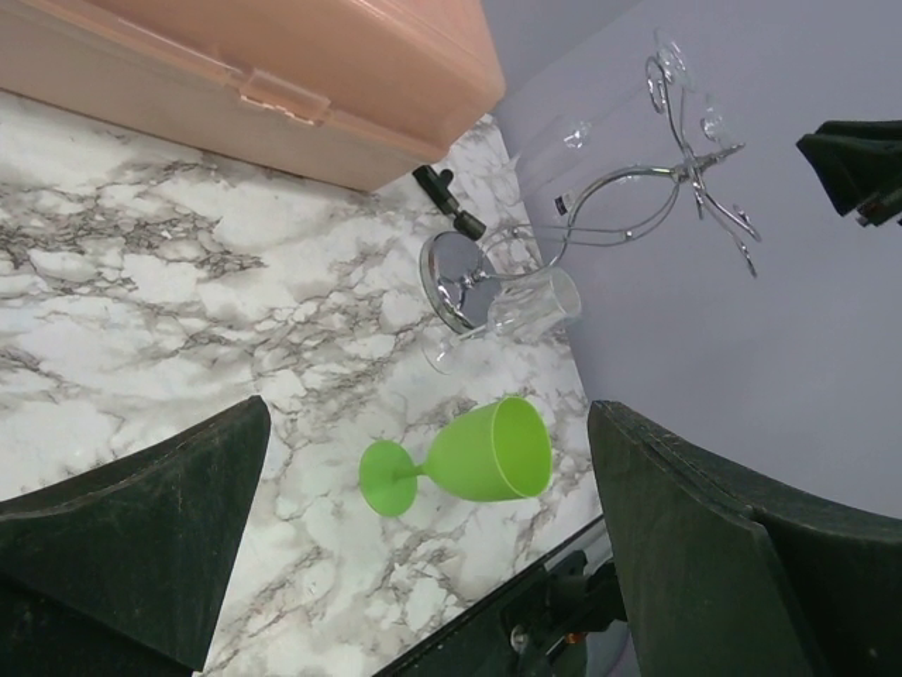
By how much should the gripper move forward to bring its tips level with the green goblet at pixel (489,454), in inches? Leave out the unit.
4.9
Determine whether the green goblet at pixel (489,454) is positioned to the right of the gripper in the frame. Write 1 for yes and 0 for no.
1
